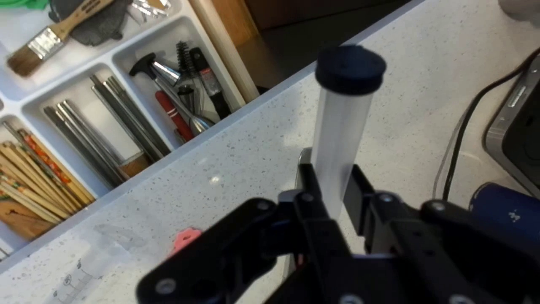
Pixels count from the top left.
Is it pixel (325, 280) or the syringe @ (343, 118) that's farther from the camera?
syringe @ (343, 118)
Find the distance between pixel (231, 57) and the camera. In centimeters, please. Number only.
39.8
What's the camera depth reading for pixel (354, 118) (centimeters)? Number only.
13.6
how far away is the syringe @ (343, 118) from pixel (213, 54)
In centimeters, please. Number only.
33.4
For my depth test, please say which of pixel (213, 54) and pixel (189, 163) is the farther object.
pixel (213, 54)
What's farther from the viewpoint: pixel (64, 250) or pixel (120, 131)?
pixel (120, 131)
